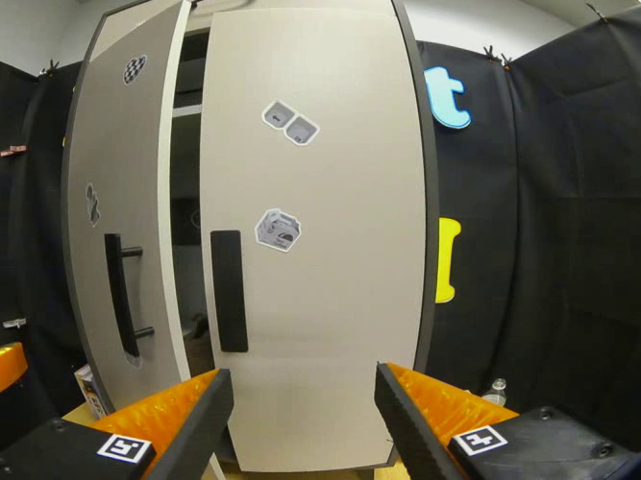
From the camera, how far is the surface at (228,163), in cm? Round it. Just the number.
32
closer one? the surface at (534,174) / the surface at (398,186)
surface at (398,186)
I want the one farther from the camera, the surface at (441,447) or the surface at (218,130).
surface at (218,130)
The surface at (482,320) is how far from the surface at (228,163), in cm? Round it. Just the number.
115
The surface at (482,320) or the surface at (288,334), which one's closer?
surface at (288,334)
